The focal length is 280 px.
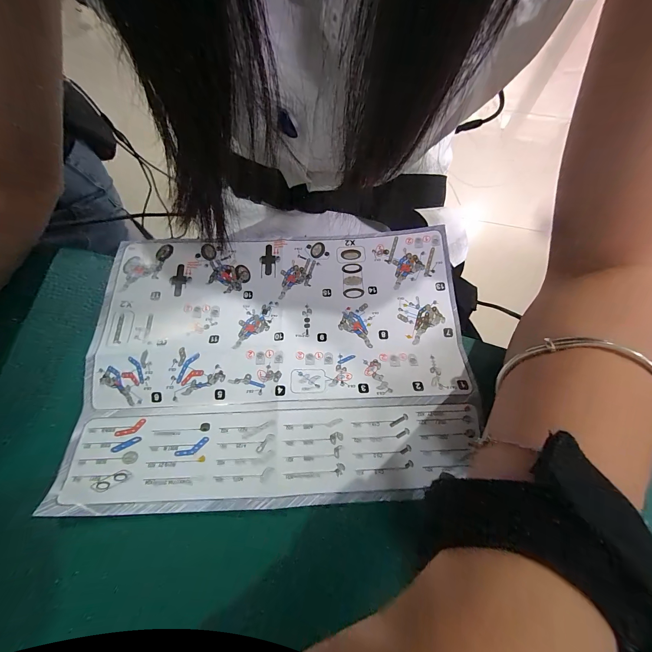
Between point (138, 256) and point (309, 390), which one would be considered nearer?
point (309, 390)

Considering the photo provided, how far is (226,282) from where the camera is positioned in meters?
0.19

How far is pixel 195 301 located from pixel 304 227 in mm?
136

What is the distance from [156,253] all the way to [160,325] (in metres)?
0.05

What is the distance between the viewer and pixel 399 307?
7.25 inches

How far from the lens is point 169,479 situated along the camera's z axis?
14.4 centimetres

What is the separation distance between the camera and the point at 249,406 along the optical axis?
0.520 feet

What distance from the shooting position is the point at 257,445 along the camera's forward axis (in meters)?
0.15

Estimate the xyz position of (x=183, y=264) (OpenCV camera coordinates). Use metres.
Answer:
(-0.099, -0.043, 0.192)

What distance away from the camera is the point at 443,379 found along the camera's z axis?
164 mm

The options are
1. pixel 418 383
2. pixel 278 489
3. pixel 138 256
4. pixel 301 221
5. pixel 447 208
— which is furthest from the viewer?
pixel 447 208

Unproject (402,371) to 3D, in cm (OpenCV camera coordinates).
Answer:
(4.6, 2.7, 16.7)

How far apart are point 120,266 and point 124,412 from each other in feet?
0.32

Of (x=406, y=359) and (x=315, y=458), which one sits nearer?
(x=315, y=458)

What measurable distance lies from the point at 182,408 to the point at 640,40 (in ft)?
0.91

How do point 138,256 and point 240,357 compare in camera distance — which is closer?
point 240,357

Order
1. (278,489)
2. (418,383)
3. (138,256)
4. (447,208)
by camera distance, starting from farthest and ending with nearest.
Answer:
(447,208), (138,256), (418,383), (278,489)

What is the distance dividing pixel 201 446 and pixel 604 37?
0.29m

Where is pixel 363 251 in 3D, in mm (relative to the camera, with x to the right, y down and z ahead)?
(27, -54, 199)

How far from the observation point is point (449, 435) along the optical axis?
0.500ft

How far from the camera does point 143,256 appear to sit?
0.19 meters

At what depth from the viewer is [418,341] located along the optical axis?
17.6 cm

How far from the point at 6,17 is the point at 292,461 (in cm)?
30.8
